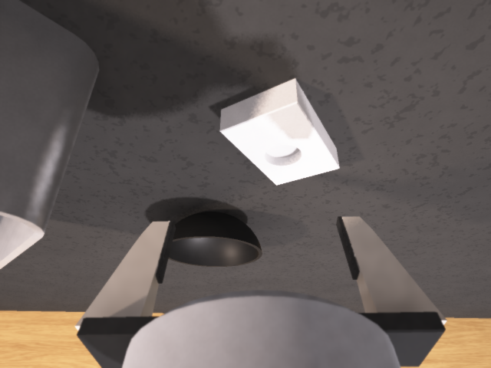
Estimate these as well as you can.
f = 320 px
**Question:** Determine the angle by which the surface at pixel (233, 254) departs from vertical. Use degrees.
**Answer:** 24

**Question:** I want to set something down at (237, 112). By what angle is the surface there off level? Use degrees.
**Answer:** 90

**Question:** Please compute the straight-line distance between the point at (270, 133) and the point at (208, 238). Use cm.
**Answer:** 17.5

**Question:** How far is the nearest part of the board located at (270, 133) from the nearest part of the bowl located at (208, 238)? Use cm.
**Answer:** 6.1

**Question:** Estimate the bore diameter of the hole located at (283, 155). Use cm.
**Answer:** 2.0

